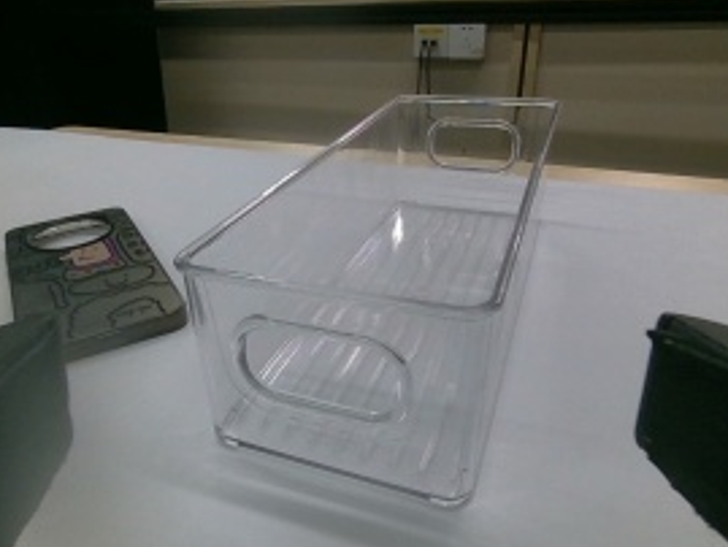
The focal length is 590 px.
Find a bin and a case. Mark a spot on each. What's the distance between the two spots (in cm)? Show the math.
Bin: at (377, 296), depth ≈ 15.5 cm
Case: at (93, 280), depth ≈ 31.0 cm
Offset across the image ≈ 12.9 cm
Depth offset = 31.0 - 15.5 = 15.5 cm
Total distance = √(offset across the image² + depth offset²) = √(12.9² + 15.5²) = 20.2 cm
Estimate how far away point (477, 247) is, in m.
0.338
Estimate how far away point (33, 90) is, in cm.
114.5
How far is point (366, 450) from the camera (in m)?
0.203
